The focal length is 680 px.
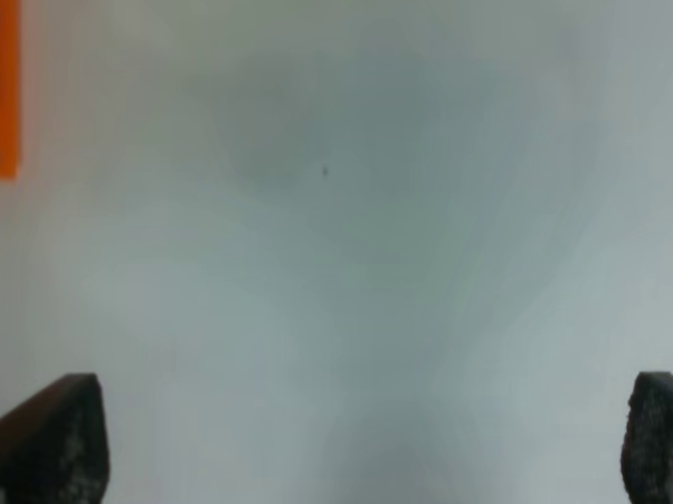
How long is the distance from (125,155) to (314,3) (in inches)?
4.91

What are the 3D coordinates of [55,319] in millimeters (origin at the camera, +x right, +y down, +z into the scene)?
(-151, 36, 371)

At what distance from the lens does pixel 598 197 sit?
1.143 ft

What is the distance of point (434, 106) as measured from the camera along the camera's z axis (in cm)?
34.6

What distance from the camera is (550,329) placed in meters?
0.358

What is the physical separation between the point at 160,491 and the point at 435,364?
0.547 ft

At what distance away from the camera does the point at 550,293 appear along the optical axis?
35.6 cm

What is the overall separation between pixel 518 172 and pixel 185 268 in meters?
0.181

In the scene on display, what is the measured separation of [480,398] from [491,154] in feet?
0.424

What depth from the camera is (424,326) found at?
0.362 meters

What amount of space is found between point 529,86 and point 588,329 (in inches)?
5.09

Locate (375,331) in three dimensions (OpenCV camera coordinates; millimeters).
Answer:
(21, 42, 363)

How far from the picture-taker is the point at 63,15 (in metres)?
0.350

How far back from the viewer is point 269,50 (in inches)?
13.66

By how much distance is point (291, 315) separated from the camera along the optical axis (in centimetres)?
36.4

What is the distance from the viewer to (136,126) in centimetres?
35.5

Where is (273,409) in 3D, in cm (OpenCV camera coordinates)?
(-3.4, 8.6, 37.1)

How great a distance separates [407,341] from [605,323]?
4.06 inches
